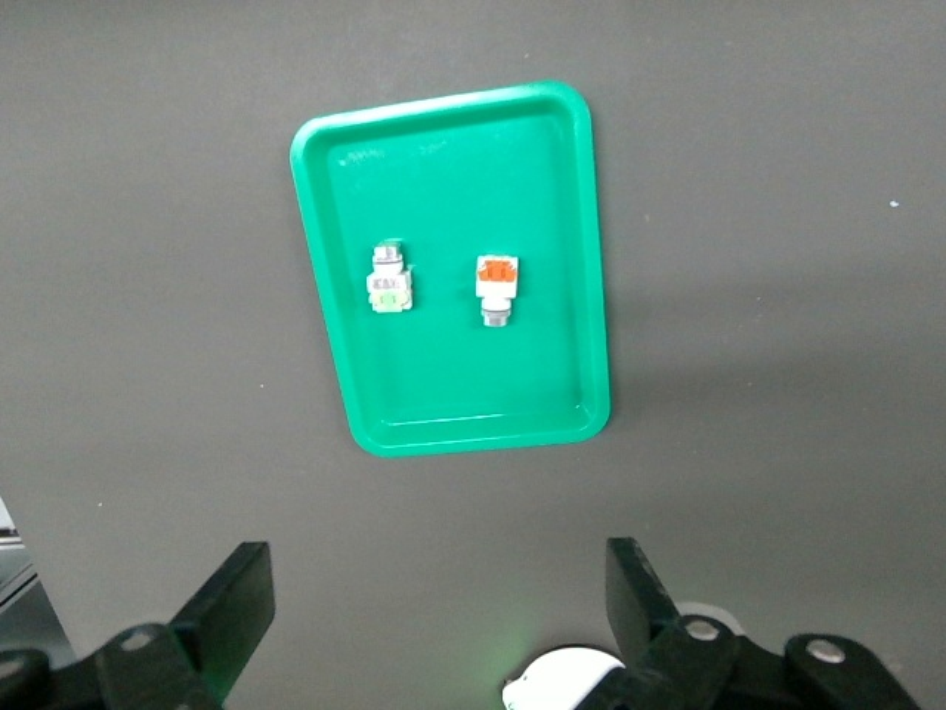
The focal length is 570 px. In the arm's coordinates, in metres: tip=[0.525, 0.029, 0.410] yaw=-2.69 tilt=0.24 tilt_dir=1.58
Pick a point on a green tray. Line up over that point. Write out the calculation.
Green tray: pixel (458, 178)
Going straight down, the gripper lands at: (509, 302)
Offset right in the image ≈ -0.047 m
Offset up in the image ≈ 0.113 m
Image right, in the arm's axes = (cos(yaw), sin(yaw)) = (cos(-2.69), sin(-2.69)) = (-0.900, -0.436)
Image up, in the arm's axes = (-sin(yaw), cos(yaw)) = (0.436, -0.900)
Move = offset right × image right + offset up × image up = -0.047 × (-0.900, -0.436) + 0.113 × (0.436, -0.900) = (0.092, -0.081) m
New position = tip + move = (0.525, 0.029) + (0.092, -0.081) = (0.617, -0.052) m
Distance to move = √(0.092² + (-0.081)²) = 0.123 m
Already lined up (within 0.02 m)? 0.123 ≥ 0.02, so no
